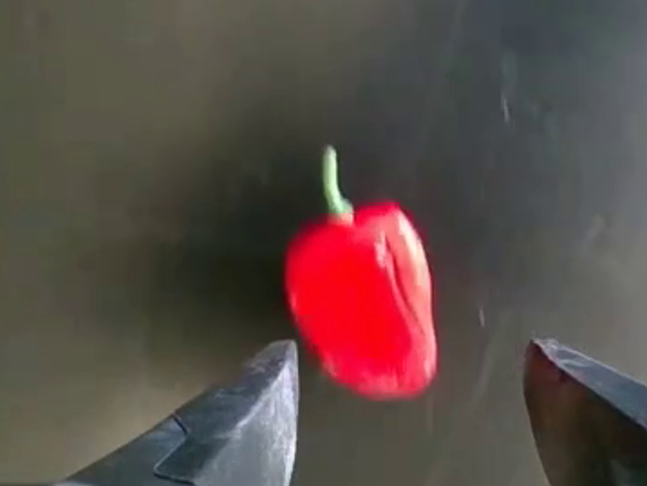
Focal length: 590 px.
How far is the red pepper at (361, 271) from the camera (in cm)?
11.5
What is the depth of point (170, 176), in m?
0.122
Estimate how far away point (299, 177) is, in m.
0.126
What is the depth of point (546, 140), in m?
0.133
